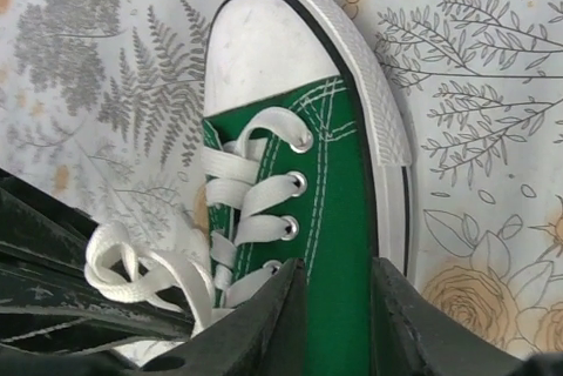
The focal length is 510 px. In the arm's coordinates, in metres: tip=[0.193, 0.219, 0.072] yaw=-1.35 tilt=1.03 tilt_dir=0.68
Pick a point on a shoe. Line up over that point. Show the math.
Shoe: pixel (305, 156)
Going straight down, the gripper lands at: (440, 251)
Error right in the picture ~ -0.038 m
Error up in the picture ~ 0.038 m
Picture right, in the arm's axes = (cos(yaw), sin(yaw)) = (cos(-1.35), sin(-1.35)) = (0.219, -0.976)
Picture up, in the arm's axes = (-sin(yaw), cos(yaw)) = (0.976, 0.219)
Move = error right * picture right + error up * picture up = -0.038 * (0.219, -0.976) + 0.038 * (0.976, 0.219) = (0.029, 0.045) m
Goal = tip + move = (0.193, 0.219) + (0.029, 0.045) = (0.222, 0.264) m
Length of the move = sqrt(0.029**2 + 0.045**2) = 0.054 m
Lined up before moving (within 0.02 m)? 0.054 >= 0.02, so no
